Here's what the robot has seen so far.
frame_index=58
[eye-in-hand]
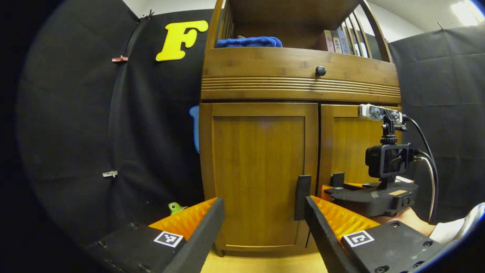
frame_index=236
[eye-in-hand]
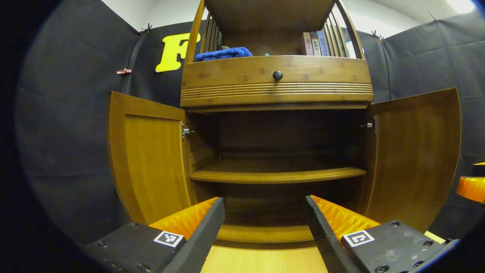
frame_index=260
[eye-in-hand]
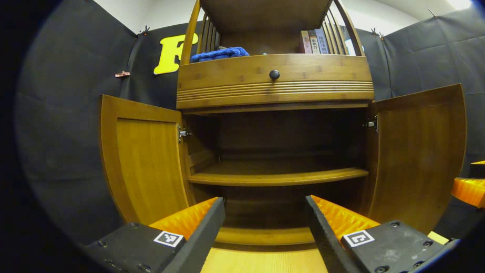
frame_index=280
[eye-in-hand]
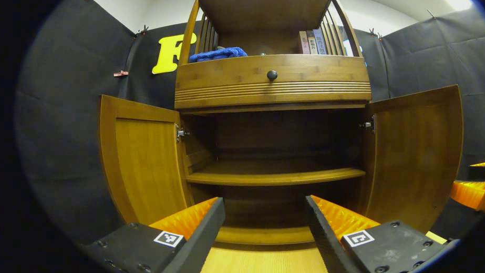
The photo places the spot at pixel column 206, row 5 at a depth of 20.6 inches.
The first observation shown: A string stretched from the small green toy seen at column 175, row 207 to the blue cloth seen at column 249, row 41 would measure 26.6 inches.
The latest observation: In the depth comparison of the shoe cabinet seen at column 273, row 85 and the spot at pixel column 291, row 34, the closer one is the shoe cabinet seen at column 273, row 85.
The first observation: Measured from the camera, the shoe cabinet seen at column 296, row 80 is 14.1 inches away.
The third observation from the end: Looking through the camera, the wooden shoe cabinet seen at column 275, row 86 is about 16.5 inches away.
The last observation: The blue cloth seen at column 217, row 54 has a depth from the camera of 18.6 inches.
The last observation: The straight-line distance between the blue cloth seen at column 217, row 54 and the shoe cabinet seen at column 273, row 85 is 8.9 inches.
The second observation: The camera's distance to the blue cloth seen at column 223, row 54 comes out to 18.9 inches.
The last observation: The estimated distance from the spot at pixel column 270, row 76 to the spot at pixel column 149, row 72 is 35.2 inches.
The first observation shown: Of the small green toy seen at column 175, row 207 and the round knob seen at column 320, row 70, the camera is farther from the small green toy.
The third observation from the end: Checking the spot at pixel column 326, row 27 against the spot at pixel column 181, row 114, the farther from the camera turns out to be the spot at pixel column 326, row 27.
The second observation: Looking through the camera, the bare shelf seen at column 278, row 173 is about 19.9 inches away.
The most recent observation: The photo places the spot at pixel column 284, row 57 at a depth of 15.7 inches.
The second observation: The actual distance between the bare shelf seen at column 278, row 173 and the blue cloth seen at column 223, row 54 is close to 18.5 inches.
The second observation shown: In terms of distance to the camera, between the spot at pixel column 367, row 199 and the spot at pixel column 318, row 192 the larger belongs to the spot at pixel column 318, row 192.
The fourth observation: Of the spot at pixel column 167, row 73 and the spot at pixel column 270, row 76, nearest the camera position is the spot at pixel column 270, row 76.
